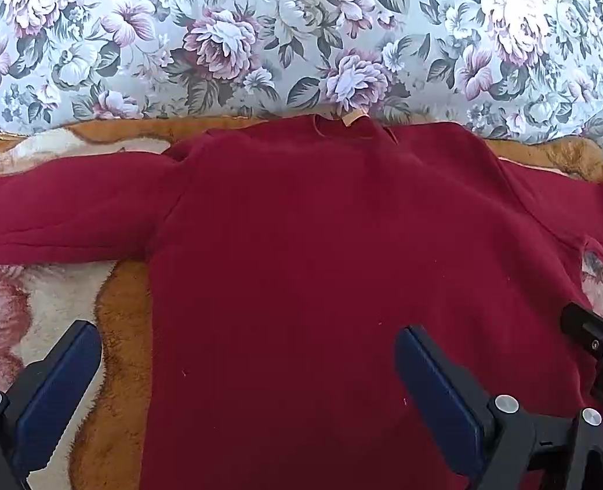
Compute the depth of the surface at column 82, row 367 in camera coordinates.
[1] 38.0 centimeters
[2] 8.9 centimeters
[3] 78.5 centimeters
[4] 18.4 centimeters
2
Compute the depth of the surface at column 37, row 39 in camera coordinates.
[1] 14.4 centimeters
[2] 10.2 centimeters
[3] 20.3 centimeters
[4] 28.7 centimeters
4
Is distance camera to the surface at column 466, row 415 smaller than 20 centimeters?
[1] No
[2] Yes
2
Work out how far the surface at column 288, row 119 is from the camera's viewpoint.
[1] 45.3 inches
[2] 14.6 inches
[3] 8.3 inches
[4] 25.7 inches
2
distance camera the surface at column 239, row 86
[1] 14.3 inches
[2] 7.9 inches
1
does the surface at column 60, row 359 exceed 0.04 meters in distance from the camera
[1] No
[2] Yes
2
